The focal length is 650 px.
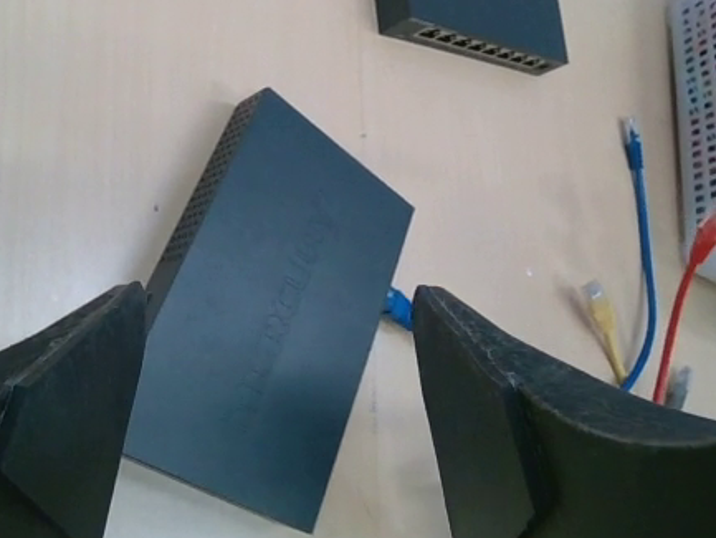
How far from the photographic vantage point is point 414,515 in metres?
0.327

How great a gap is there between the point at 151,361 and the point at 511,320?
24.4cm

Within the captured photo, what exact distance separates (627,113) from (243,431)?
44.6cm

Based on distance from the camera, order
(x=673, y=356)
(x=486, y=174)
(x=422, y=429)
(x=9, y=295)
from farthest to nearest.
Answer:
1. (x=673, y=356)
2. (x=486, y=174)
3. (x=422, y=429)
4. (x=9, y=295)

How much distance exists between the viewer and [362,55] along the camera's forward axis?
347 millimetres

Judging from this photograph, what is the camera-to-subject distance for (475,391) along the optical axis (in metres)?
0.101

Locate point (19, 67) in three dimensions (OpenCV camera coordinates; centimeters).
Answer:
(-12.6, -7.5, 22.5)

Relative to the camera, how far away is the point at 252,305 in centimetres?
25.1

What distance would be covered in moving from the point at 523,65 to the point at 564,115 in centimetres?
6.4

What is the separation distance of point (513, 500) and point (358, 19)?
312 millimetres

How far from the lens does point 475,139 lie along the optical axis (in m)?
0.403

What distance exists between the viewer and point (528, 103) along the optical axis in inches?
17.63

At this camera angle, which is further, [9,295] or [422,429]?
[422,429]

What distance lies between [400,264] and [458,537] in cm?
23.5

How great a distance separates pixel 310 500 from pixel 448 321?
16.4 cm

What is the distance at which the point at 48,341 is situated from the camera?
4.08 inches

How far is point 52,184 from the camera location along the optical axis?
0.228 meters

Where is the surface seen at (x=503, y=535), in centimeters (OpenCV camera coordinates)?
(1.9, 3.5, 9.0)

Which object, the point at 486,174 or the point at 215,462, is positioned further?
the point at 486,174

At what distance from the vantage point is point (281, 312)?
260mm

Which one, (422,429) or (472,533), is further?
(422,429)

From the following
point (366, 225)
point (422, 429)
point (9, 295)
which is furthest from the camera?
point (422, 429)

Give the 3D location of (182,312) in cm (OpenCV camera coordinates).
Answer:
(-6.4, 1.5, 23.1)
